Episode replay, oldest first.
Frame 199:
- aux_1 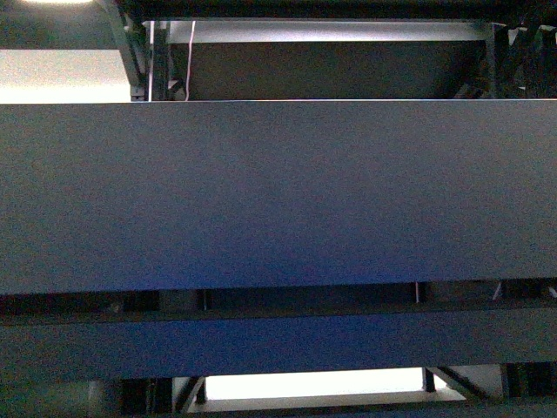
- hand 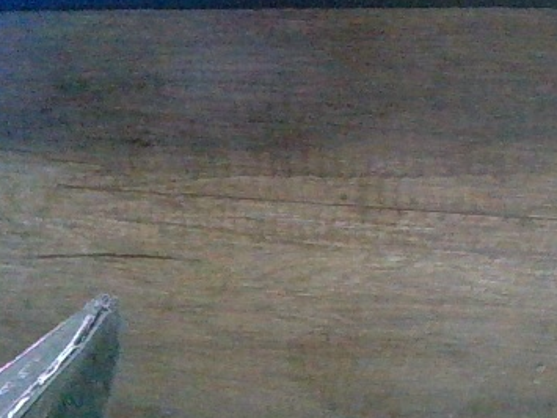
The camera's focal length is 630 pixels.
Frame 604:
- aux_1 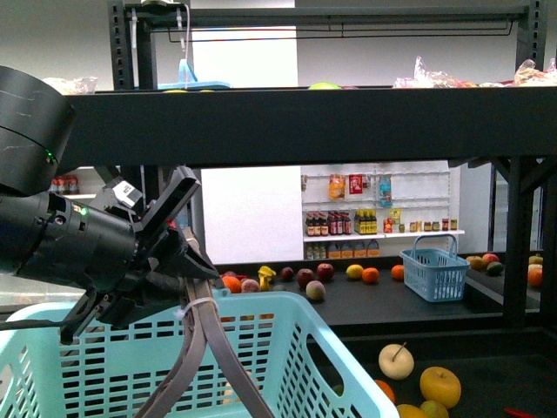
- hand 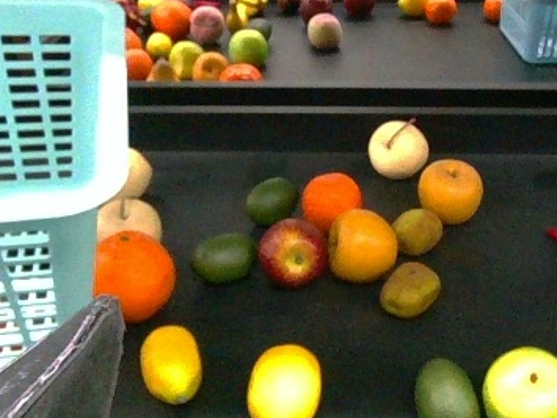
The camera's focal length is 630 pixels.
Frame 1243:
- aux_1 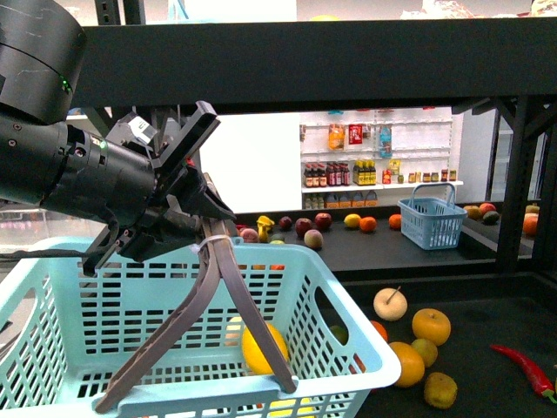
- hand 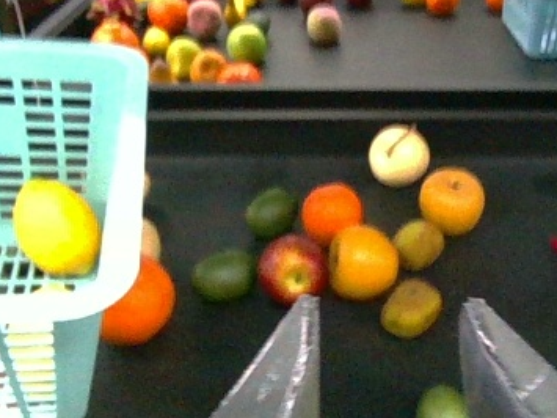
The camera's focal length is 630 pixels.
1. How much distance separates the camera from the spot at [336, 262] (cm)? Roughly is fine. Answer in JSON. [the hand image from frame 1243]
{"value_cm": 73}
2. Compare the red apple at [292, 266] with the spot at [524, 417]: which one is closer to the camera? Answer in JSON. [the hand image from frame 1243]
{"value": "spot at [524, 417]"}
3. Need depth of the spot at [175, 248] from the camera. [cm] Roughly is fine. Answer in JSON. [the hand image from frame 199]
{"value_cm": 25}
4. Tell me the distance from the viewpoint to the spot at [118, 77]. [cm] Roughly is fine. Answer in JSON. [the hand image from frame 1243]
{"value_cm": 56}
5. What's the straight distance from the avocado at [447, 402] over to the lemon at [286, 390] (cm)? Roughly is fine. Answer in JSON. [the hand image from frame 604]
{"value_cm": 14}
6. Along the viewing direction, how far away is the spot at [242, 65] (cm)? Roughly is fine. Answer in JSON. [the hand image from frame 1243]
{"value_cm": 119}
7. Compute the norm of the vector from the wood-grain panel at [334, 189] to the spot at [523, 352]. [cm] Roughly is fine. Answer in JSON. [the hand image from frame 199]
{"value_cm": 11}
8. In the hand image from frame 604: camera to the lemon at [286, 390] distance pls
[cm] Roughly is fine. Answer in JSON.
{"value_cm": 57}
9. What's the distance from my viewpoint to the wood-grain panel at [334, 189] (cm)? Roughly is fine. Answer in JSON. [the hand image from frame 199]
{"value_cm": 23}
